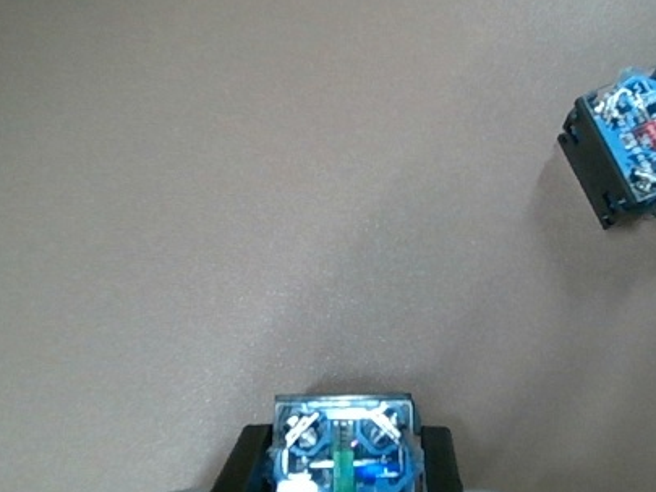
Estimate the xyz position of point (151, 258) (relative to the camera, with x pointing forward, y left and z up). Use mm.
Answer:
(192, 52, -3)

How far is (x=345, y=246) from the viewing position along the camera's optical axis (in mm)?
187

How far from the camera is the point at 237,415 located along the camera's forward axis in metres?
0.178

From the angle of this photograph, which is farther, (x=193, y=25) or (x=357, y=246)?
(x=193, y=25)

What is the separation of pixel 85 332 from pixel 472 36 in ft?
0.493

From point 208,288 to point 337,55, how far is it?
8.5 centimetres

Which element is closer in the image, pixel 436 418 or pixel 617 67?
pixel 436 418

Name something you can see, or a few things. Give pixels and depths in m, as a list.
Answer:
- dark button [345,486]: 0.143 m

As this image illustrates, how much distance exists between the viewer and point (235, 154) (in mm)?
198

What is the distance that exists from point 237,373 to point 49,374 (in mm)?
54

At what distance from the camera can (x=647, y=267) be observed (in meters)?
0.177

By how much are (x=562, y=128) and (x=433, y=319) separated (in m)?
0.068

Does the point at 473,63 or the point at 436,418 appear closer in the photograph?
the point at 436,418

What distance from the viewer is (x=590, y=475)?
6.49 inches

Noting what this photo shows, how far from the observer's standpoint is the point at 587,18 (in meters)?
0.198

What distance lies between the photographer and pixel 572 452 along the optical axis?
0.167 m

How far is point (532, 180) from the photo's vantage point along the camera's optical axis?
0.612ft

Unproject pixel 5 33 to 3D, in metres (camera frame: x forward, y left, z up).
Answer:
(0.217, 0.107, 0.071)
